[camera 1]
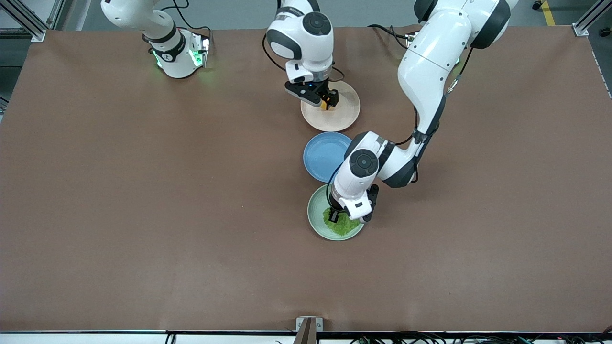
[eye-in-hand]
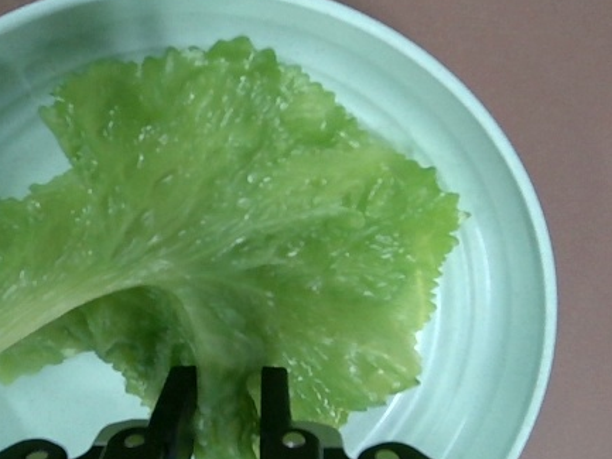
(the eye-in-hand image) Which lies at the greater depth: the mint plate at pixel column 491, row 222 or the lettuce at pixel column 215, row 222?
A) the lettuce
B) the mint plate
B

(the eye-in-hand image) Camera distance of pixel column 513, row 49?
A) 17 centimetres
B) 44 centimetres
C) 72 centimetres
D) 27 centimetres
A

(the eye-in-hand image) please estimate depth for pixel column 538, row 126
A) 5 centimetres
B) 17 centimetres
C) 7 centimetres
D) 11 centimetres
B

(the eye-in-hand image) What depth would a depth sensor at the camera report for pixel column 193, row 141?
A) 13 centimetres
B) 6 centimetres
A

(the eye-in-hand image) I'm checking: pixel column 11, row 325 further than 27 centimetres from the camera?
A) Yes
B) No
B

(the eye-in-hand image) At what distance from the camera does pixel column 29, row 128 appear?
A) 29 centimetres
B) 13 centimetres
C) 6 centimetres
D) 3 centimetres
B

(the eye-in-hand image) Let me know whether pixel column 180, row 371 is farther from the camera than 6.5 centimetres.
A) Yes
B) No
A

